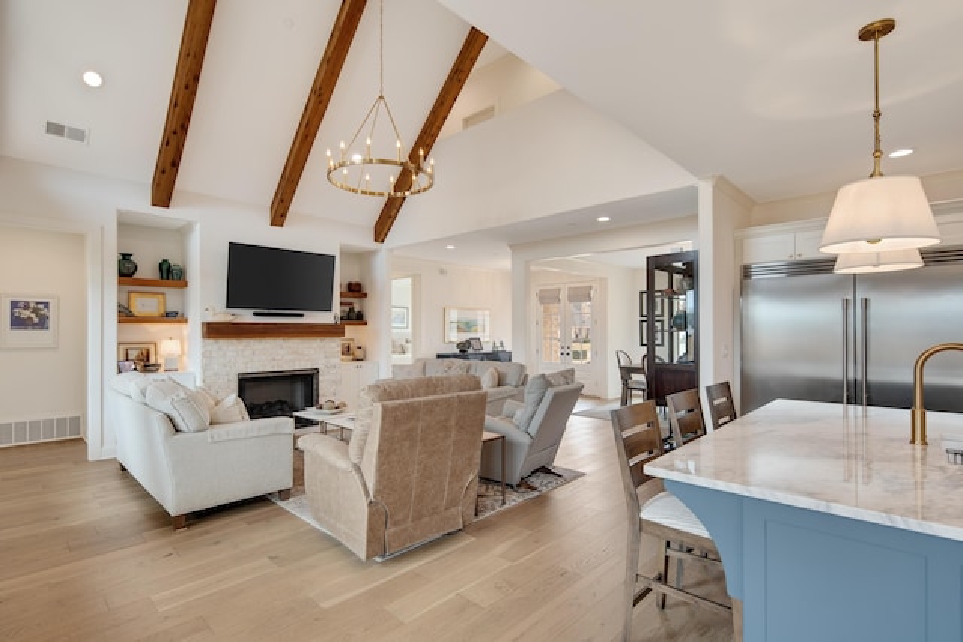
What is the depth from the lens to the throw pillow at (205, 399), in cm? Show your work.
Edges: (194, 387), (214, 408)
Physical size parallel to the image plane ≈ 23.1 cm
Size in pixels = √((214 − 194)² + (408 − 387)²) = 29 px
Focal length ≈ 490 px
Distance = focal length × physical size / size in pixels = 490 × 23.1 / 29 = 390.3 cm
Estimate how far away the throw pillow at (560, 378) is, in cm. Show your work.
Edges: (547, 379), (575, 373)
Physical size parallel to the image plane ≈ 25.1 cm
Size in pixels = √((575 − 547)² + (379 − 373)²) = 29 px
Distance = focal length × physical size / size in pixels = 490 × 25.1 / 29 = 424.1 cm
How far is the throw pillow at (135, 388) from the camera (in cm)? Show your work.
Edges: (111, 379), (145, 393)
Physical size parallel to the image plane ≈ 29.5 cm
Size in pixels = √((145 − 111)² + (393 − 379)²) = 37 px
Distance = focal length × physical size / size in pixels = 490 × 29.5 / 37 = 390.7 cm
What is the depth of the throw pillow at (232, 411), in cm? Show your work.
Edges: (210, 417), (250, 417)
Physical size parallel to the image plane ≈ 30.4 cm
Size in pixels = 250 − 210 = 40 px
Distance = focal length × physical size / size in pixels = 490 × 30.4 / 40 = 372.4 cm
